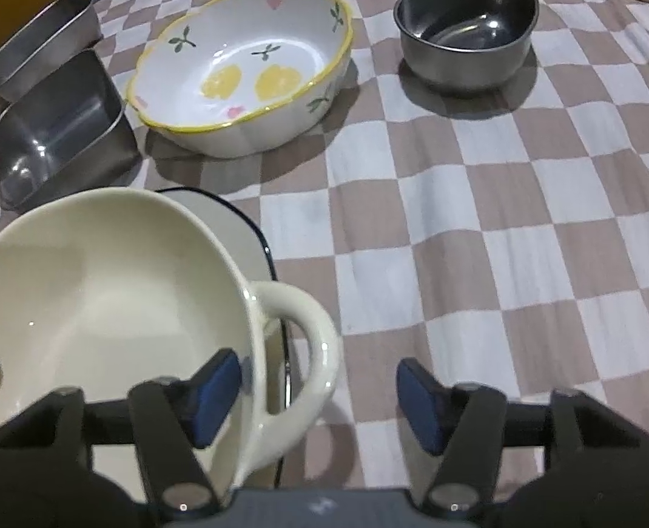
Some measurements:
Between the cream two-handled bowl seen at (x=90, y=300) and the spot at pixel (x=233, y=99), which is at greater depth? Answer in a sentence.
Answer: Between the cream two-handled bowl seen at (x=90, y=300) and the spot at pixel (x=233, y=99), the one lying at greater depth is the spot at pixel (x=233, y=99).
Between the spot at pixel (x=256, y=181) and the flowered bowl seen at (x=242, y=69), which is at greater depth? Answer in a sentence.
Answer: Between the spot at pixel (x=256, y=181) and the flowered bowl seen at (x=242, y=69), the one lying at greater depth is the flowered bowl seen at (x=242, y=69).
Between the round steel bowl seen at (x=466, y=27) and the white dark-rimmed plate seen at (x=230, y=221), which is at greater depth? Answer in a sentence.
Answer: Between the round steel bowl seen at (x=466, y=27) and the white dark-rimmed plate seen at (x=230, y=221), the one lying at greater depth is the round steel bowl.
Between the spot at pixel (x=262, y=427) and the spot at pixel (x=73, y=274), which is at greater depth? Answer in a sentence.
Answer: Between the spot at pixel (x=262, y=427) and the spot at pixel (x=73, y=274), the one lying at greater depth is the spot at pixel (x=73, y=274).
Between the spot at pixel (x=524, y=154) and the spot at pixel (x=102, y=81), which is at greater depth? Answer in a sentence.
Answer: Between the spot at pixel (x=524, y=154) and the spot at pixel (x=102, y=81), the one lying at greater depth is the spot at pixel (x=102, y=81).
What's the camera's distance to the spot at pixel (x=250, y=290) in centimeters? Answer in a sentence.
Answer: The camera sees the spot at pixel (x=250, y=290) at a depth of 14.7 cm.
How far would I have to move to get from the flowered bowl seen at (x=242, y=69) to the spot at pixel (x=256, y=181) in a straight line in centimeters? Answer in a sentence.
Answer: As the crow flies, the flowered bowl seen at (x=242, y=69) to the spot at pixel (x=256, y=181) is 9.9 cm.
